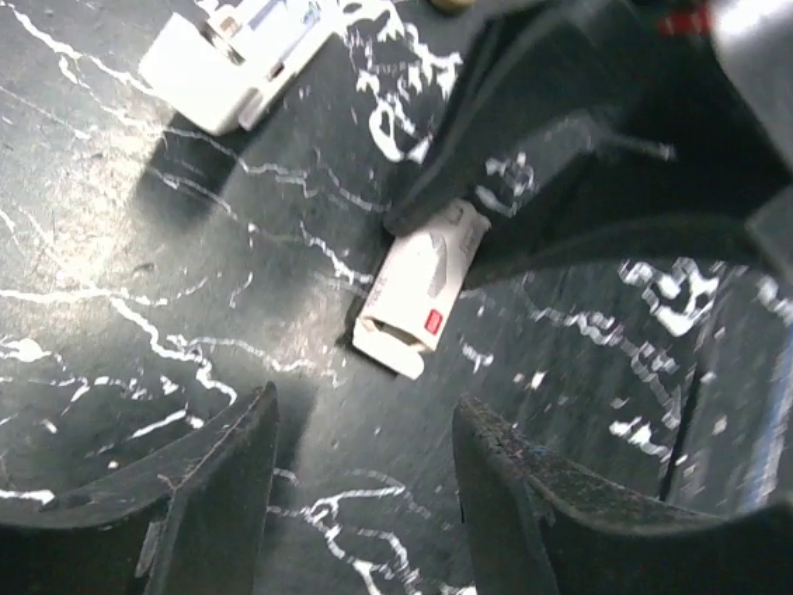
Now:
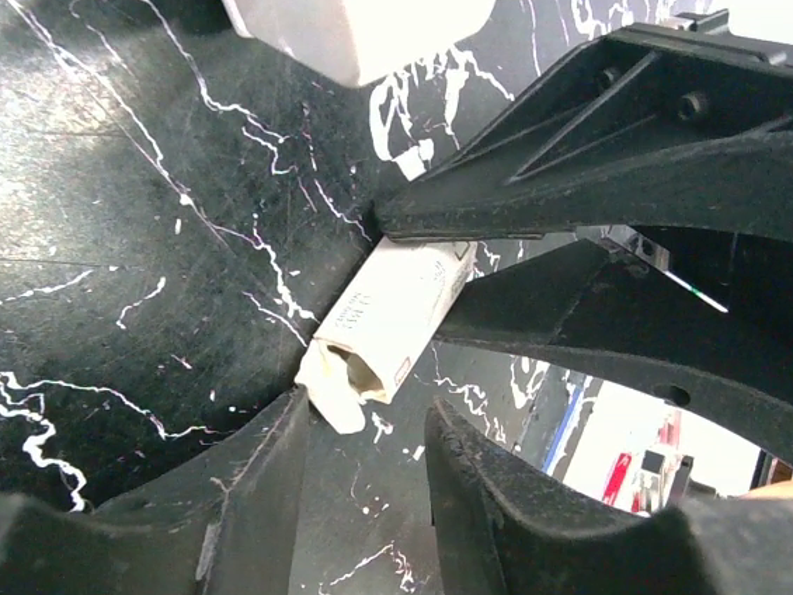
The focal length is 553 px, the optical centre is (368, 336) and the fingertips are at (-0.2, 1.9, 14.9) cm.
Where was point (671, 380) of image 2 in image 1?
[645, 234]
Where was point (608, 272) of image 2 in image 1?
[588, 174]
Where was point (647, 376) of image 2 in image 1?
[628, 240]
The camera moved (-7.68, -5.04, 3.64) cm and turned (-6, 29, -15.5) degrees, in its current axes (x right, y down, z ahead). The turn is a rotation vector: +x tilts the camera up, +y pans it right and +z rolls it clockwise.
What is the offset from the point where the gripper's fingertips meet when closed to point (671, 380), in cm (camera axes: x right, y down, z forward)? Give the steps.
Match in image 1: (645, 234)
Lens distortion: small
Without the rotation = (645, 234) rotated by (6, -29, 15.5) degrees = (372, 223)
Parallax in x = 372 − 671 = -299 px
Pixels from centre = 372 − 368 = 4 px
Depth = (focal length × move right − pixels from centre × move ahead) / parallax = (553 × (-7.68) − 4 × 3.64) / (-299) = (-4247.04 − 14.56) / (-299) = -4261.6 / (-299) = 14.3 cm
Right of the camera = (x − centre x) × depth / focal length = (671 − 368) × 14.3 / 553 = 7.8 cm
Down from the camera = (y − centre y) × depth / focal length = (380 − 336) × 14.3 / 553 = 1.1 cm
From the fingertips = (right, down, depth) − fingertips = (7.8, 1.1, 14.3) − (-0.2, 1.9, 14.9) = (8.0, -0.8, -0.6) cm
Between the fingers? no
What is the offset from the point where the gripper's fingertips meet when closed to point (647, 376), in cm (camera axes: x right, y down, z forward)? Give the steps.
Match in image 1: (628, 240)
Lens distortion: small
Without the rotation = (628, 240) rotated by (6, -29, 15.5) degrees = (358, 223)
Parallax in x = 358 − 647 = -289 px
Pixels from centre = 358 − 368 = -10 px
Depth = (focal length × move right − pixels from centre × move ahead) / parallax = (553 × (-7.68) − (-10) × 3.64) / (-289) = (-4247.04 − (-36.4)) / (-289) = -4210.64 / (-289) = 14.6 cm
Right of the camera = (x − centre x) × depth / focal length = (647 − 368) × 14.6 / 553 = 7.4 cm
Down from the camera = (y − centre y) × depth / focal length = (376 − 336) × 14.6 / 553 = 1.1 cm
From the fingertips = (right, down, depth) − fingertips = (7.4, 1.1, 14.6) − (-0.2, 1.9, 14.9) = (7.6, -0.8, -0.3) cm
Between the fingers? no
